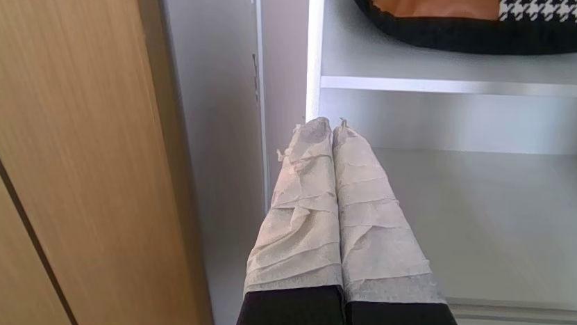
- further back: the spot at (369,70) or the spot at (500,179): spot at (500,179)
- the spot at (499,301) to the spot at (452,67) depth separation (mm): 260
- the spot at (352,60) depth estimate (mm): 562
- distance between the spot at (499,301) and the spot at (452,67) (mm): 478
